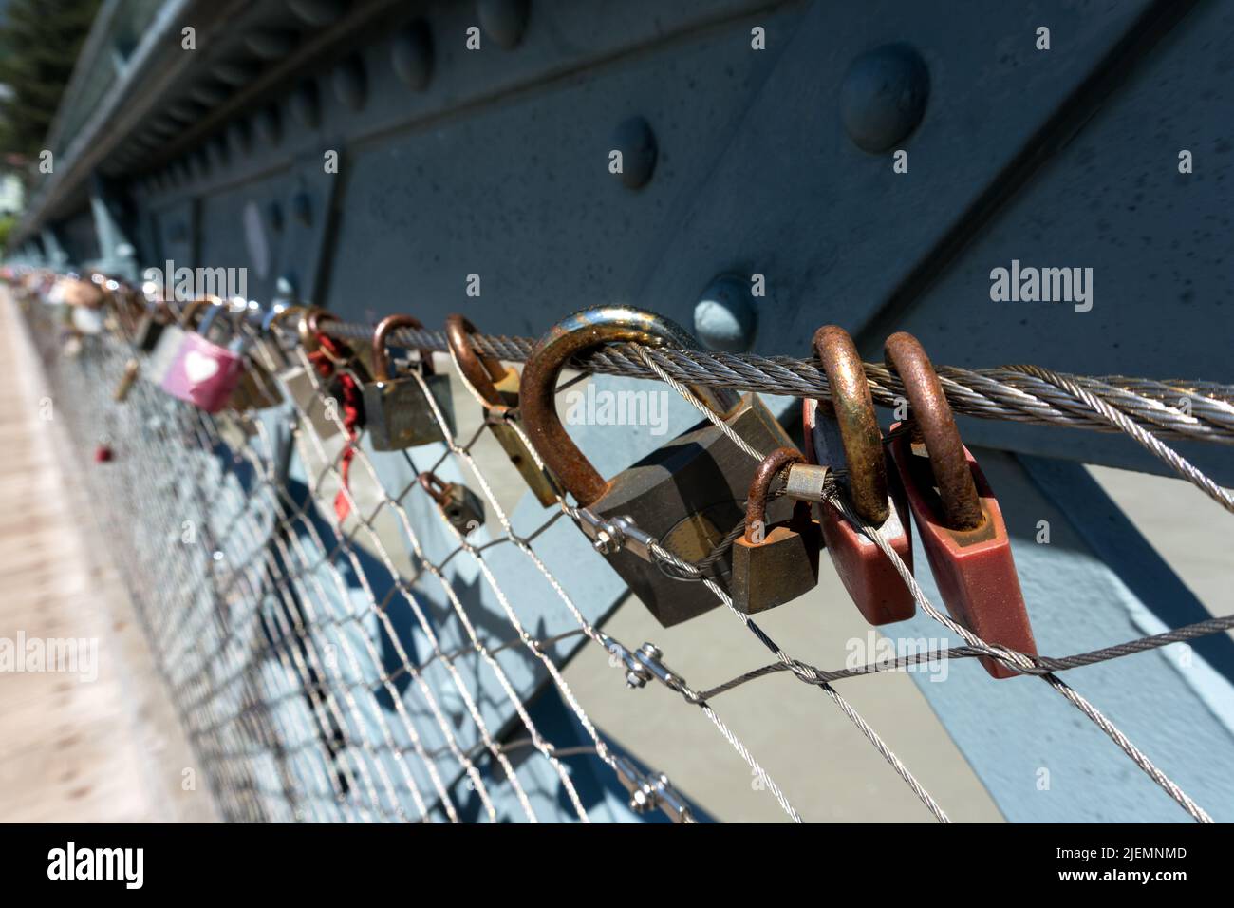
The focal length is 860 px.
Quick one: depth of the padlock at <955, 512>?

178 mm

Taking the silver padlock at <403, 397> as the reference, how far behind it is the pink padlock with heart at <204, 373> in depth?

163 mm

camera to the brass padlock at <663, 477> distance pls

236 mm

Checking: how far is point <801, 89> from my camera right now?

290 mm

whats closer to the camera point <850, 780> or point <729, 199>

Point <729, 199>

Estimate the distance between the camera and point <1193, 294>.

230 mm

How far is the pink padlock with heart at <204, 373> to the padlock at <955, 512>?

483 mm

How far do you reckon the brass padlock at <663, 477> is from the silver padlock at <403, 397>?

170 mm

